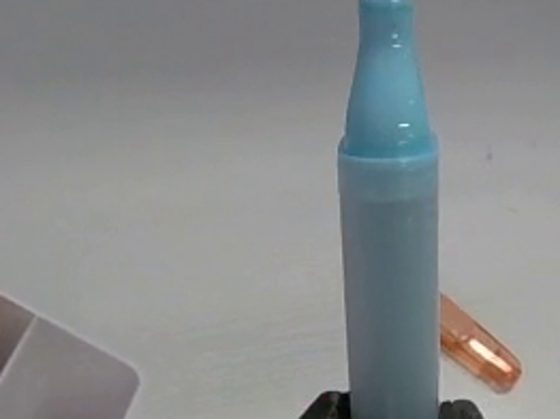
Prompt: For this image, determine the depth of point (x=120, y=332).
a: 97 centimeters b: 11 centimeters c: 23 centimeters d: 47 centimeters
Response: d

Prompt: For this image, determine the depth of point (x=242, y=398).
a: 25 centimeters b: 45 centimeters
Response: b

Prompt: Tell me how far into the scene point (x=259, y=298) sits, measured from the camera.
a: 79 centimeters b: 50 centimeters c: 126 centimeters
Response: b

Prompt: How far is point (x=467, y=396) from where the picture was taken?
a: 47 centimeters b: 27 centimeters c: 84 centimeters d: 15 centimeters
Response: a

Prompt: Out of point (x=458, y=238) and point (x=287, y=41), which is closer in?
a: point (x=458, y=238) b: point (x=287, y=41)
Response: a

